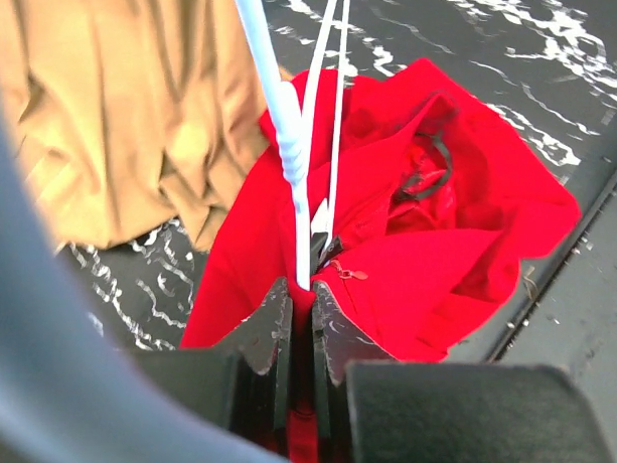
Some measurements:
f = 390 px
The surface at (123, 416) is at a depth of 0.032 meters.
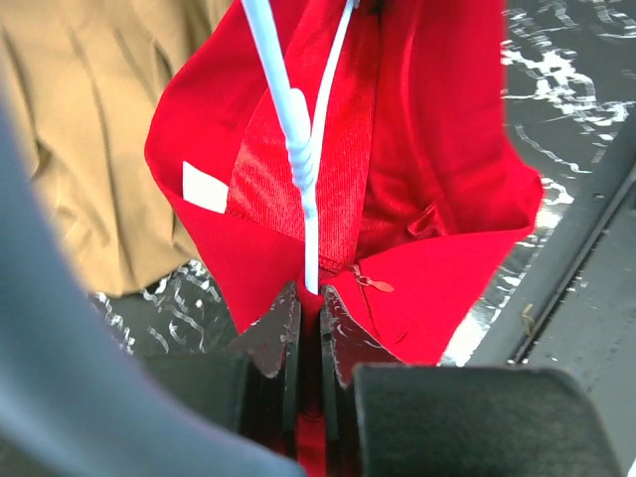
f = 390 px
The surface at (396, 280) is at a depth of 0.181 meters.
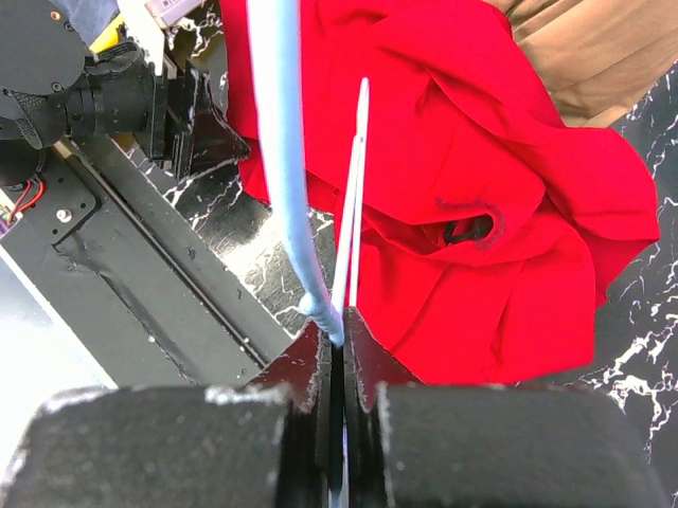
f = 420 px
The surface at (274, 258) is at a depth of 0.427 meters.
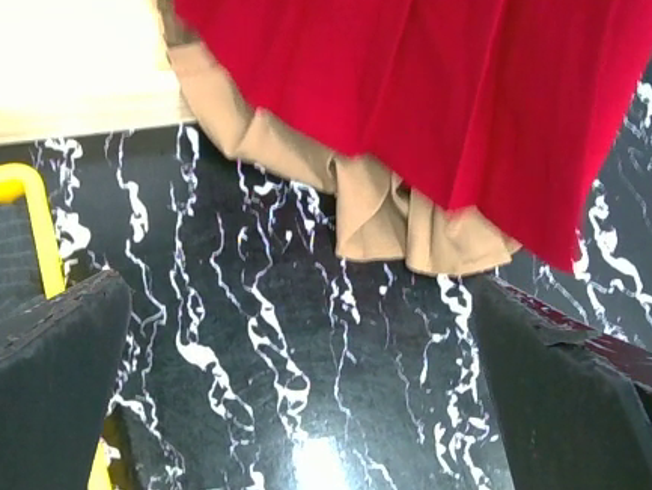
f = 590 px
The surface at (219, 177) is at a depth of 0.501 meters.
